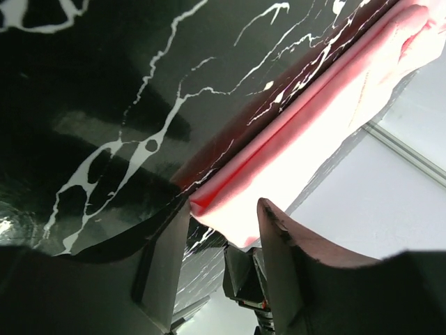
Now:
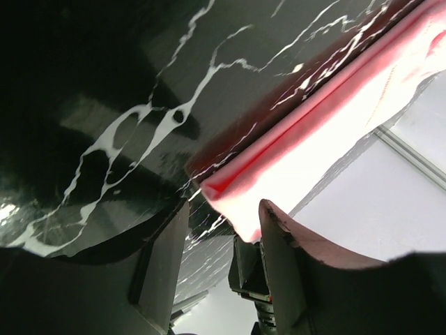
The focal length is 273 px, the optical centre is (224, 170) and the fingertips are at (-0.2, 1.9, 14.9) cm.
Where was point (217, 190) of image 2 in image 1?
[201, 205]
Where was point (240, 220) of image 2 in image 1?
[229, 229]
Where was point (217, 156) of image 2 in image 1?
[198, 174]
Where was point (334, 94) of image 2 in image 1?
[310, 104]
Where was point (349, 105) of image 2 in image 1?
[325, 113]
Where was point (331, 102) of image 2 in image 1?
[307, 113]
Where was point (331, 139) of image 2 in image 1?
[313, 145]
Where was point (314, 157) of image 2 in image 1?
[298, 162]
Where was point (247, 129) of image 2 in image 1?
[225, 146]
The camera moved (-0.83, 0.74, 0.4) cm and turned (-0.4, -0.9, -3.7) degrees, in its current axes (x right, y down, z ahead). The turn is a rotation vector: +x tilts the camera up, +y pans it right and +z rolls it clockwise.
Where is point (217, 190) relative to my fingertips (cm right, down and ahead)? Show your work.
Same point in image 1: (201, 205)
Lens distortion: small
Corrected for the turn = (201, 205) rotated by (0.4, 0.9, 3.7) degrees = (203, 202)
Disparity in x = 203 - 217 = -14 px
Pixels from centre = 203 - 224 = -21 px
Depth = (focal length * move right - pixels from centre * move ahead) / disparity = (273 * (-0.83) - (-21) * 0.4) / (-14) = (-226.59 - (-8.4)) / (-14) = -218.19 / (-14) = 15.6 cm
Right of the camera = (x - centre x) * depth / focal length = (217 - 224) * 15.6 / 273 = -0.4 cm
Down from the camera = (y - centre y) * depth / focal length = (190 - 170) * 15.6 / 273 = 1.1 cm
Offset = (right, down, depth) - fingertips = (-0.4, 1.1, 15.6) - (-0.2, 1.9, 14.9) = (-0.2, -0.8, 0.7) cm
Between the fingers? maybe
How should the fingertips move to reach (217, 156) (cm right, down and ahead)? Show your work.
Same point in image 1: (198, 174)
Lens distortion: small
Corrected for the turn = (198, 174) rotated by (0.4, 0.9, 3.7) degrees = (202, 171)
Disparity in x = 202 - 217 = -15 px
Pixels from centre = 202 - 224 = -22 px
Depth = (focal length * move right - pixels from centre * move ahead) / disparity = (273 * (-0.83) - (-22) * 0.4) / (-15) = (-226.59 - (-8.8)) / (-15) = -217.79 / (-15) = 14.5 cm
Right of the camera = (x - centre x) * depth / focal length = (217 - 224) * 14.5 / 273 = -0.4 cm
Down from the camera = (y - centre y) * depth / focal length = (156 - 170) * 14.5 / 273 = -0.7 cm
Offset = (right, down, depth) - fingertips = (-0.4, -0.7, 14.5) - (-0.2, 1.9, 14.9) = (-0.2, -2.6, -0.4) cm
Between the fingers? no
